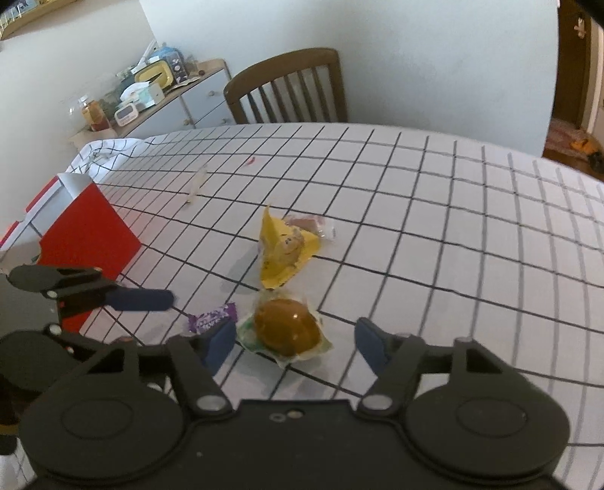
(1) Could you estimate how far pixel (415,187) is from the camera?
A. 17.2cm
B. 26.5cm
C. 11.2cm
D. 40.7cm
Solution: B.
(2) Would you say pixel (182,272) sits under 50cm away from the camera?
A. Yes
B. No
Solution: A.
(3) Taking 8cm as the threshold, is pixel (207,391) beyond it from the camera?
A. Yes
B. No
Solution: B.
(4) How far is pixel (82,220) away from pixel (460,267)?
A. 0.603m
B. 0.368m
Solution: B.
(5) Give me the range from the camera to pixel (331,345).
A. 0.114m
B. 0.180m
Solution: B.
